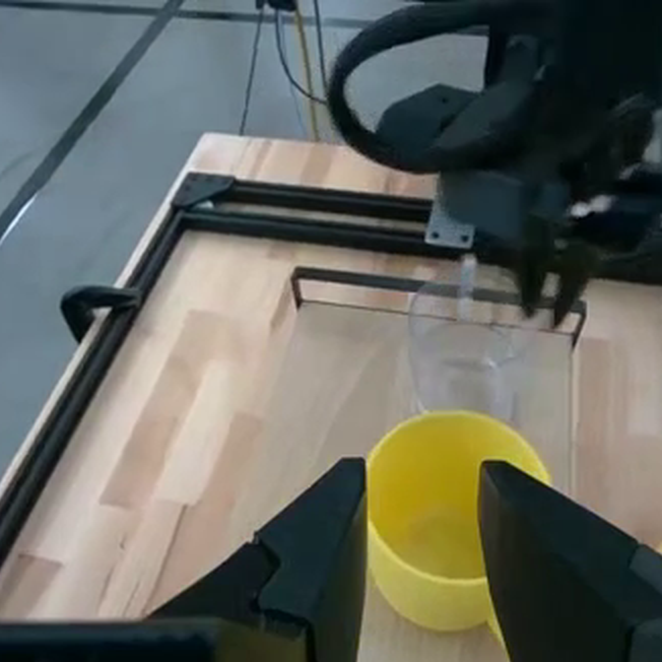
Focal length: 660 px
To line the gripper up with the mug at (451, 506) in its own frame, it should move 4 cm right and 14 cm down.
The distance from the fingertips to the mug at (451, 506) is 27 cm.
